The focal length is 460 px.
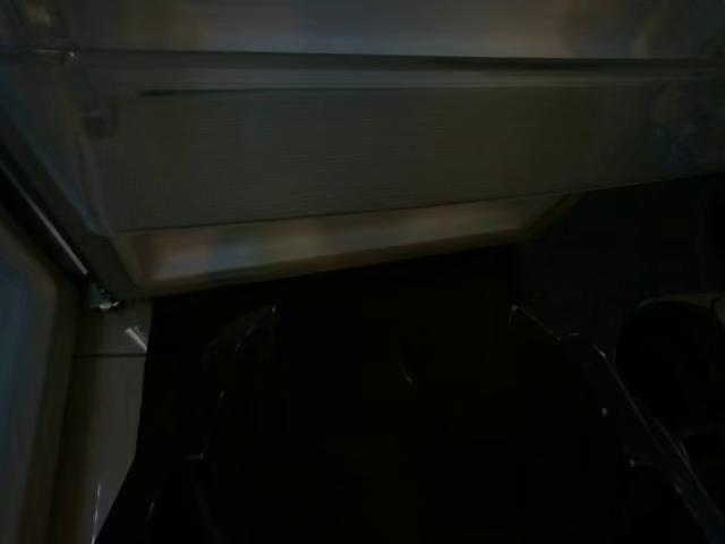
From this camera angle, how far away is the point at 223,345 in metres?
0.09

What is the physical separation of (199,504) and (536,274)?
2.010 ft

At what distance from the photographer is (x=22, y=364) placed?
1.355 ft

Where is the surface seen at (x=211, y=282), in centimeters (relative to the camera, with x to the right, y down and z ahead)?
(-18.2, 1.5, 53.9)

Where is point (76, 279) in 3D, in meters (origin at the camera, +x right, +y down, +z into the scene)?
(-0.314, 0.011, 0.496)

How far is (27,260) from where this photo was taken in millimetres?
420

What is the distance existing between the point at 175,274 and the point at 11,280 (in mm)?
148

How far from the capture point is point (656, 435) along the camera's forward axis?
6.7 centimetres

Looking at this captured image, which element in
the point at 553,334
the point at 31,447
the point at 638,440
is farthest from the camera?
the point at 31,447

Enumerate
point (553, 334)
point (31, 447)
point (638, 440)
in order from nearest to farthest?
1. point (638, 440)
2. point (553, 334)
3. point (31, 447)

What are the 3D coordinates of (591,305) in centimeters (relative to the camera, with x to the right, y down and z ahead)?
(29.0, 4.6, 59.1)

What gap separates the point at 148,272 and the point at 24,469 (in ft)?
0.67

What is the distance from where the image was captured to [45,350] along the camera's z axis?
0.44m

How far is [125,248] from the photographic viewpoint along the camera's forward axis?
43.6 cm

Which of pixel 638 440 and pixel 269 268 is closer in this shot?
pixel 638 440

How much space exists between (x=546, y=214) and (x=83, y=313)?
576 mm

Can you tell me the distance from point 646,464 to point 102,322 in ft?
1.81

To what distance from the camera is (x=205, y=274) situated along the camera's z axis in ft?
1.72

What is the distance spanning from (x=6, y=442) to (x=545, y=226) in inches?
25.03

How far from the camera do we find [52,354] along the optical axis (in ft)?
1.47

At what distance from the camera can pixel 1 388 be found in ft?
1.28
